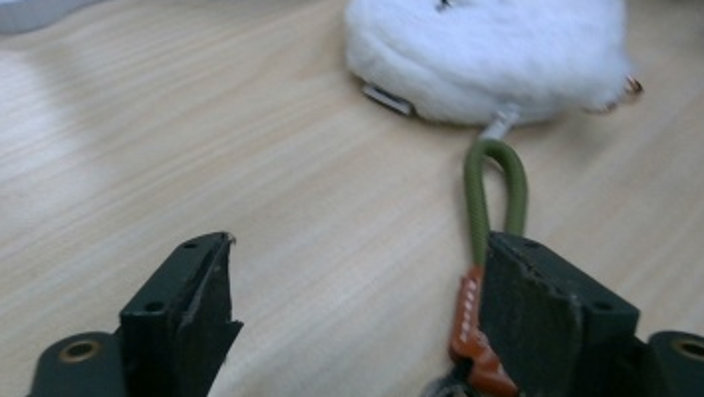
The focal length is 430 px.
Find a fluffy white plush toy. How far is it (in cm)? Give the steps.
Position in the image: (470, 54)
Endpoints: (348, 57), (625, 57)
Apparent span = 625 - 348 = 277 px
Real span ≈ 11.9 cm
Distance = focal length * real span / apparent span = 430 * 11.9 / 277 = 18.5 cm
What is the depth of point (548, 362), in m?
0.073
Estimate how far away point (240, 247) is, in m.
0.153
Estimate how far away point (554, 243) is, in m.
0.165
